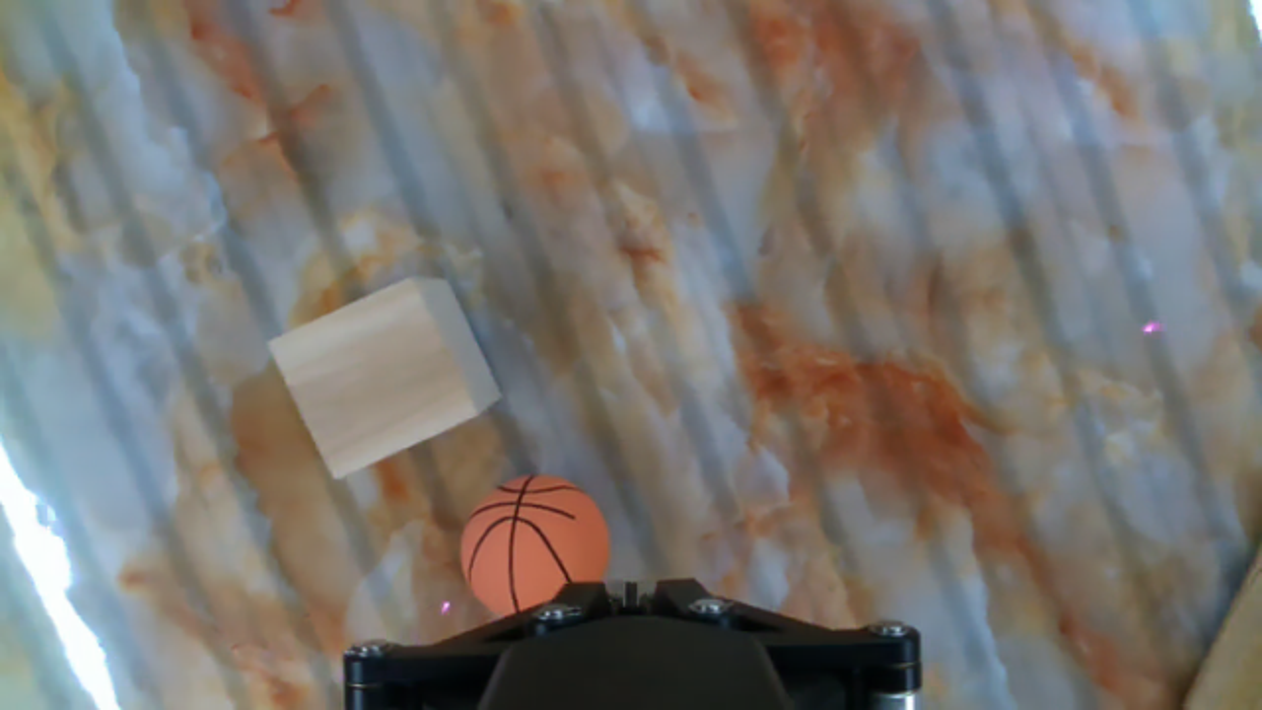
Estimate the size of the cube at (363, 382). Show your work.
True span ≈ 7.6 cm
Edge pixels: (300, 411), (472, 333)
Apparent span = √((472 - 300)² + (411 - 333)²) = 189 px
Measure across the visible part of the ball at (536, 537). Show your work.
True span ≈ 5.8 cm
Edge pixels: (464, 567), (599, 512)
Apparent span = √((599 - 464)² + (567 - 512)²) = 146 px
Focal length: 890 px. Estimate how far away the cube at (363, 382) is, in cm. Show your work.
Depth = focal length · true span / apparent span = 890 · 7.6 / 189 = 35.8 cm
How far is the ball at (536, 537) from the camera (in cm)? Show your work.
Depth = focal length · true span / apparent span = 890 · 5.8 / 146 = 35.4 cm
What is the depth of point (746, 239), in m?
0.394
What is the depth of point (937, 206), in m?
0.392
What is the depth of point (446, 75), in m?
0.390
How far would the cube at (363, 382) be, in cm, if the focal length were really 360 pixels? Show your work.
Depth = focal length · true span / apparent span = 360 · 7.6 / 189 = 14.5 cm
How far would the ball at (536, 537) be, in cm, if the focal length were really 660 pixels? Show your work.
Depth = focal length · true span / apparent span = 660 · 5.8 / 146 = 26.2 cm
